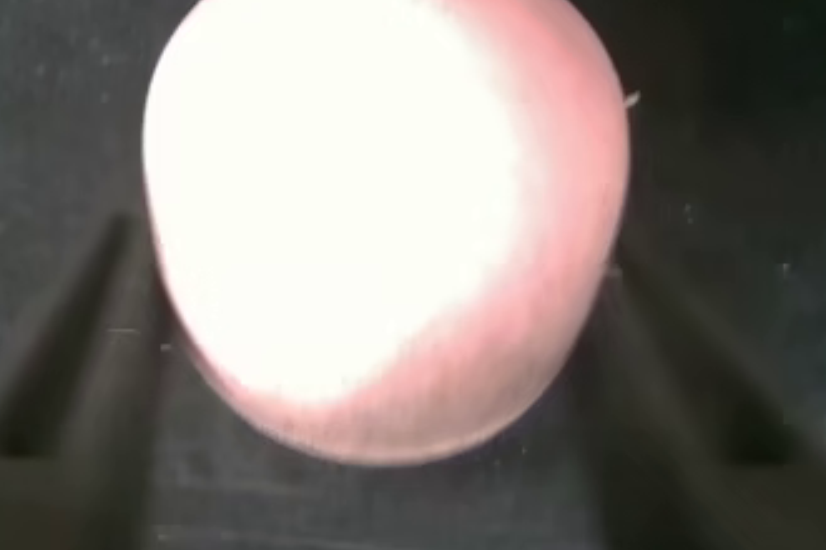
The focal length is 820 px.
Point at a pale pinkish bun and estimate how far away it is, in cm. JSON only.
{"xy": [387, 149], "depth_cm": 9.0}
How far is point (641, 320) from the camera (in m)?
0.10
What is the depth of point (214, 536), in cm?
20.2
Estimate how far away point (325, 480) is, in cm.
18.5
